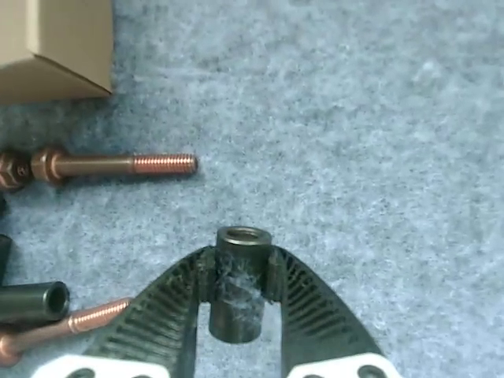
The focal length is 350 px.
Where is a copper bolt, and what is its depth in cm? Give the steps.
Position in the image: (53, 164)
Endpoints: (30, 164), (192, 172)
Apparent size = sqrt((192 - 30)^2 + (172 - 164)^2) = 162 px
Physical size ≈ 7.2 cm
Distance from the camera = focal length * physical size / apparent size = 350 * 7.2 / 162 = 15.6 cm
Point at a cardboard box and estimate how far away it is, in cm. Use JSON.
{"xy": [57, 42], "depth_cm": 12.7}
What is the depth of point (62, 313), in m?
0.17
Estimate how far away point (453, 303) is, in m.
0.15
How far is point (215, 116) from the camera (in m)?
0.17
